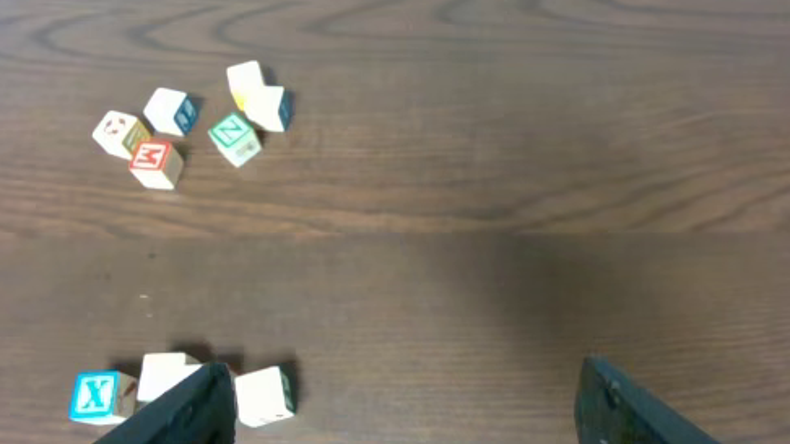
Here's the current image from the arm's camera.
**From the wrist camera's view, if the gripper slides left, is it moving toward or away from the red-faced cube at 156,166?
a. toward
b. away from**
a

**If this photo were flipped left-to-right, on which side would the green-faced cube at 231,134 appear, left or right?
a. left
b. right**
b

